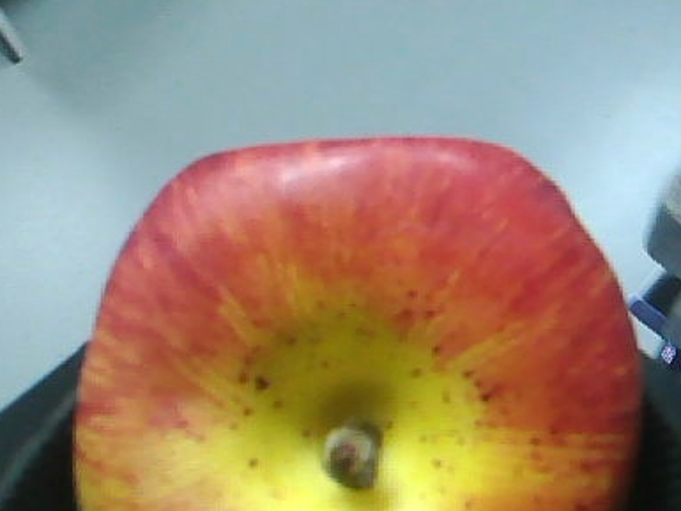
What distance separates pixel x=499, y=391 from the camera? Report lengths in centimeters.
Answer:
9.7 centimeters
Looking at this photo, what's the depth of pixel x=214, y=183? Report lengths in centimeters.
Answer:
11.7 centimeters
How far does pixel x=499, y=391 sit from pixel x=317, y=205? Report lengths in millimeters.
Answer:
31 millimeters
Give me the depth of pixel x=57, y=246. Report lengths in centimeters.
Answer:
138.0 centimeters
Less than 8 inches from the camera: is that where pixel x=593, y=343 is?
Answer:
Yep
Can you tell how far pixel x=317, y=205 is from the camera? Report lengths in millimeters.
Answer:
108 millimeters
